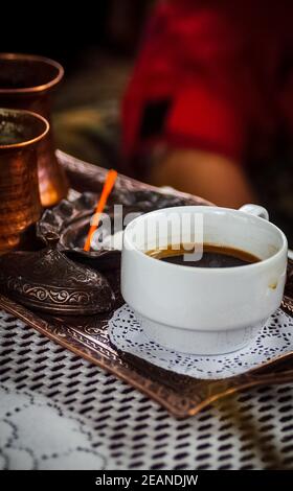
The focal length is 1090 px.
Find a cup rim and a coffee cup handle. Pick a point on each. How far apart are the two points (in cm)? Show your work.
Cup rim: at (210, 270), depth ≈ 51.3 cm
Coffee cup handle: at (255, 211), depth ≈ 58.4 cm
Gap across the image ≈ 4.1 cm
Depth gap = 58.4 - 51.3 = 7.1 cm
Distance = sqrt(gap across the image^2 + depth gap^2) = sqrt(4.1^2 + 7.1^2) = 8.2 cm
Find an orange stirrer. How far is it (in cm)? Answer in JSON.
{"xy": [100, 205], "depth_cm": 67.3}
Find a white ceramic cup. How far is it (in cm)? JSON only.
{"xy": [205, 290], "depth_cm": 51.8}
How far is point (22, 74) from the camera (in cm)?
70.3
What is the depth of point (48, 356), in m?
0.555
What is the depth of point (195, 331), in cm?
52.9
